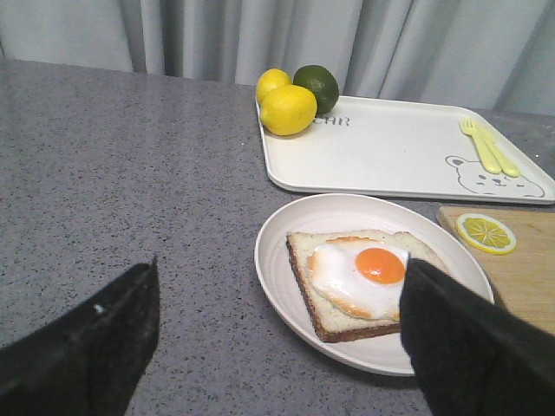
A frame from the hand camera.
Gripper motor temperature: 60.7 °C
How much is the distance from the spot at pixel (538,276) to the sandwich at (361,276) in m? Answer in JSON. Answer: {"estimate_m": 0.182}
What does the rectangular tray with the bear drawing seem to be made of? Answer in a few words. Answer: Smooth white plastic
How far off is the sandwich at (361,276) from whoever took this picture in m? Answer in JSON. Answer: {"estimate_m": 0.345}
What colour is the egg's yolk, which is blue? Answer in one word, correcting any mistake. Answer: Orange
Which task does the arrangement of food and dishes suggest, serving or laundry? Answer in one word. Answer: Serving
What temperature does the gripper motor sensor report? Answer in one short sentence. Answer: The gripper motor temperature is 60.7 °C.
